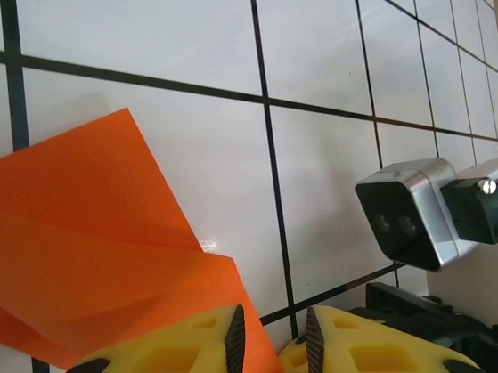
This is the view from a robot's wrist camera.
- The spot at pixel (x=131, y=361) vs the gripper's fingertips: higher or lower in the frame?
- Lower.
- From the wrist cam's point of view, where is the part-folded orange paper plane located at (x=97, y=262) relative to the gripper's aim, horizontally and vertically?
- 50 mm left, 12 mm up.
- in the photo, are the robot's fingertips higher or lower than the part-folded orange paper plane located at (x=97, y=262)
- Lower.
